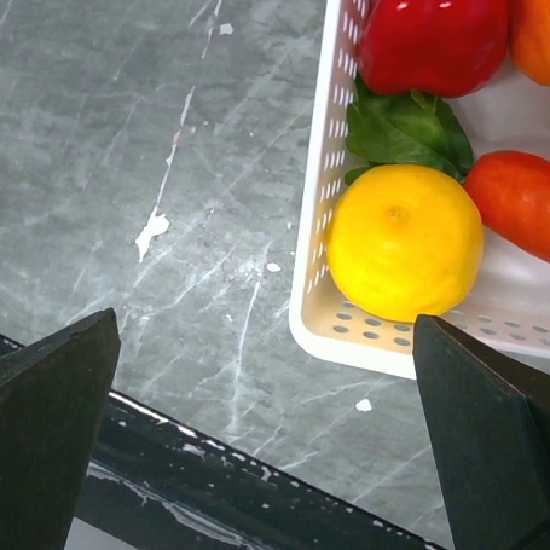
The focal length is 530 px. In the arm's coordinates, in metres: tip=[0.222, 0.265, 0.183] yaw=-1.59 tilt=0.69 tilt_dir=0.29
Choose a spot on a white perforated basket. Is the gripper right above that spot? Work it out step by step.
White perforated basket: pixel (542, 314)
Spot straight below the gripper: (329, 249)
Error right in the picture ≈ 0.112 m
Error up in the picture ≈ -0.045 m
Picture right, in the arm's axes = (cos(yaw), sin(yaw)) = (cos(-1.59), sin(-1.59)) = (-0.019, -1.000)
Picture up, in the arm's axes = (-sin(yaw), cos(yaw)) = (1.000, -0.019)
Move = error right * picture right + error up * picture up = 0.112 * (-0.019, -1.000) + (-0.045) * (1.000, -0.019) = (-0.047, -0.111) m
Goal = tip + move = (0.222, 0.265) + (-0.047, -0.111) = (0.175, 0.154) m
Length of the move = sqrt((-0.047)^2 + (-0.111)^2) = 0.121 m
Lined up (within 0.02 m)? 0.121 >= 0.02, so no
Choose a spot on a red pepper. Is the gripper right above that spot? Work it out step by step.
Red pepper: pixel (435, 29)
Spot straight below the gripper: (329, 249)
Error right in the picture ≈ 0.043 m
Error up in the picture ≈ 0.094 m
Picture right, in the arm's axes = (cos(yaw), sin(yaw)) = (cos(-1.59), sin(-1.59)) = (-0.019, -1.000)
Picture up, in the arm's axes = (-sin(yaw), cos(yaw)) = (1.000, -0.019)
Move = error right * picture right + error up * picture up = 0.043 * (-0.019, -1.000) + 0.094 * (1.000, -0.019) = (0.093, -0.045) m
Goal = tip + move = (0.222, 0.265) + (0.093, -0.045) = (0.315, 0.220) m
Length of the move = sqrt(0.093^2 + (-0.045)^2) = 0.103 m
Lined up (within 0.02 m)? 0.103 >= 0.02, so no
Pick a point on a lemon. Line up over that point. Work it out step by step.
Lemon: pixel (406, 224)
Spot straight below the gripper: (329, 249)
Error right in the picture ≈ 0.036 m
Error up in the picture ≈ 0.016 m
Picture right, in the arm's axes = (cos(yaw), sin(yaw)) = (cos(-1.59), sin(-1.59)) = (-0.019, -1.000)
Picture up, in the arm's axes = (-sin(yaw), cos(yaw)) = (1.000, -0.019)
Move = error right * picture right + error up * picture up = 0.036 * (-0.019, -1.000) + 0.016 * (1.000, -0.019) = (0.015, -0.036) m
Goal = tip + move = (0.222, 0.265) + (0.015, -0.036) = (0.237, 0.229) m
Length of the move = sqrt(0.015^2 + (-0.036)^2) = 0.039 m
Already lined up (within 0.02 m)? 0.039 >= 0.02, so no
